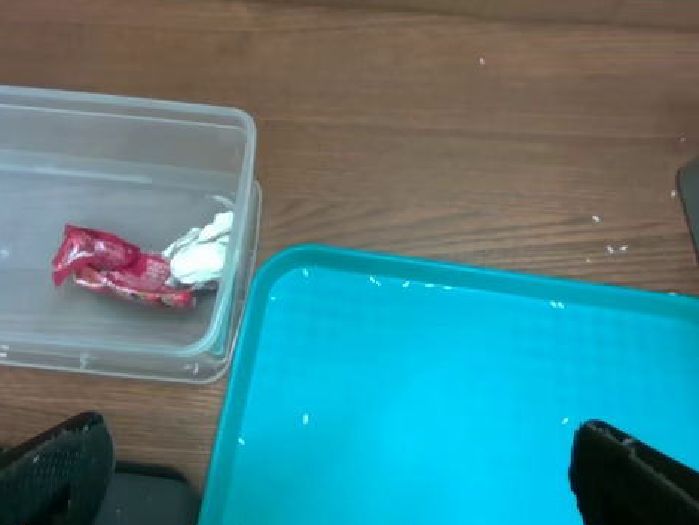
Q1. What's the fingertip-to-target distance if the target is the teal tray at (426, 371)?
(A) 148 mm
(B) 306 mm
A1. (B) 306 mm

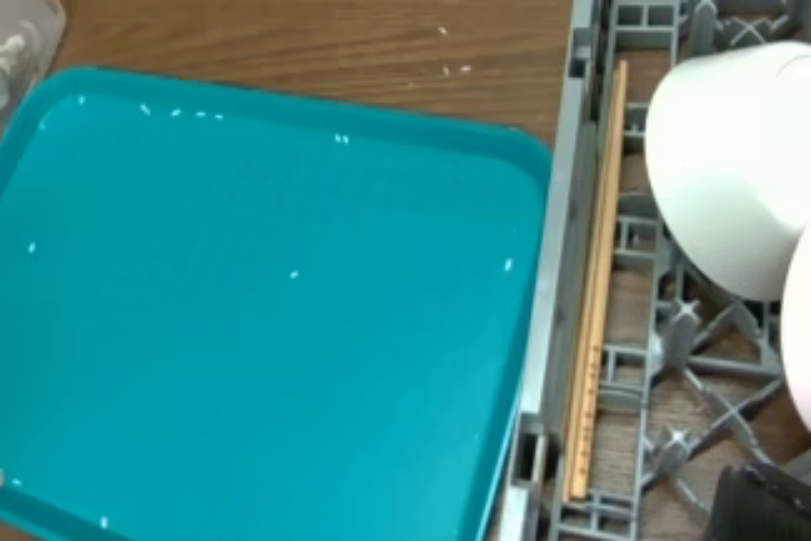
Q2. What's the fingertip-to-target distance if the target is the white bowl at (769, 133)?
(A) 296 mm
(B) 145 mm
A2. (A) 296 mm

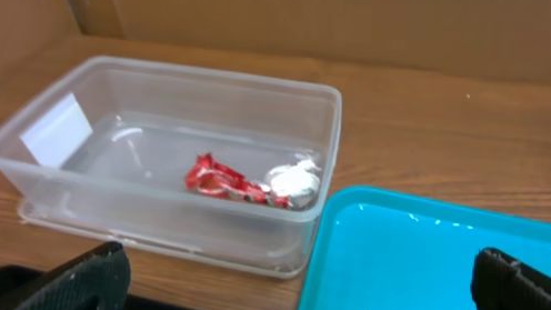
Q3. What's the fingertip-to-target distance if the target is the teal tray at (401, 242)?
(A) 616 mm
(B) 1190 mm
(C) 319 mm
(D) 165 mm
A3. (C) 319 mm

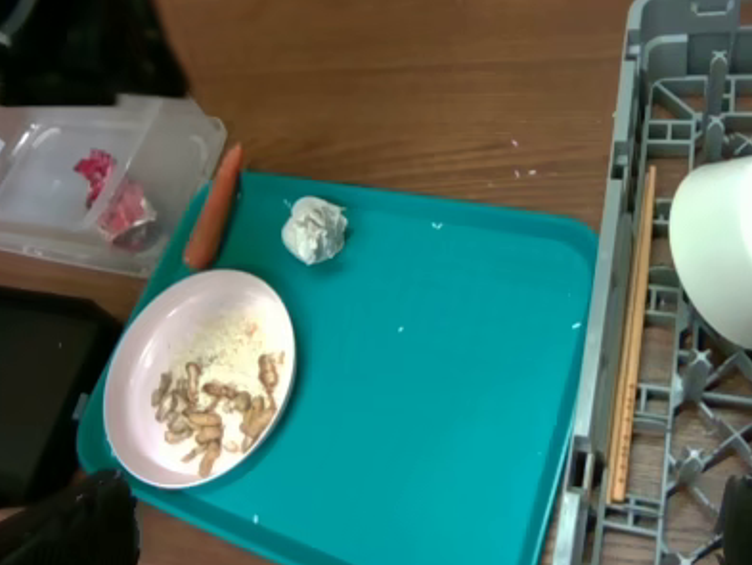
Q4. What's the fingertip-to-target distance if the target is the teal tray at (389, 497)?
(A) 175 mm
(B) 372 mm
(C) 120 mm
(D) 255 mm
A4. (B) 372 mm

